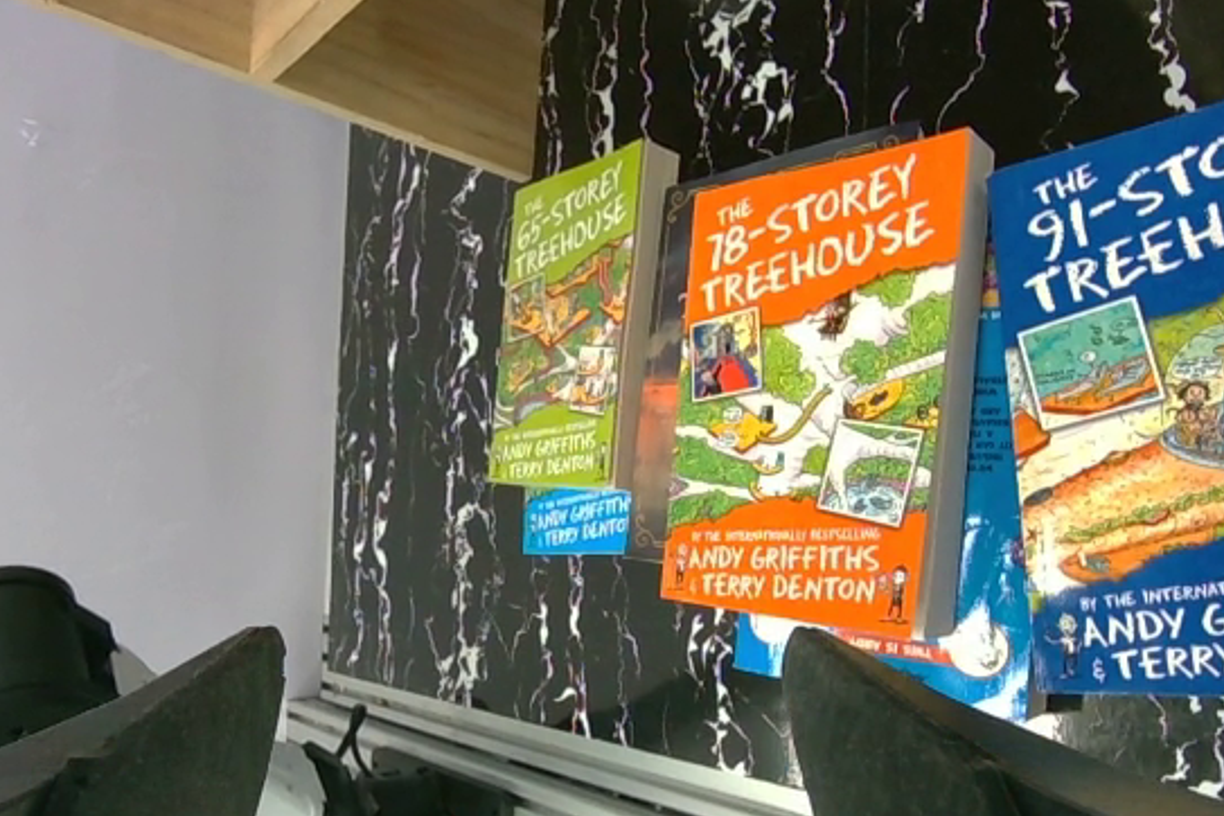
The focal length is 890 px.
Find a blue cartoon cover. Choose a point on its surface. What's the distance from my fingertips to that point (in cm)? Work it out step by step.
Where the fingertips would meet: at (530, 643), depth ≈ 14.9 cm
Blue cartoon cover: at (1125, 231), depth ≈ 30.6 cm
Forward = object depth − fingertip depth = 30.6 − 14.9 = 15.7 cm
Right of the fingertips ≈ 20.7 cm
Down from the fingertips ≈ -12.4 cm
Total distance = √(forward² + right² + down²) = √(15.7² + 20.7² + (-12.4)²) = 28.8 cm
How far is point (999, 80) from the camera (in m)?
0.38
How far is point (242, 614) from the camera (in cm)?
92.2
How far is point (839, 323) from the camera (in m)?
0.37
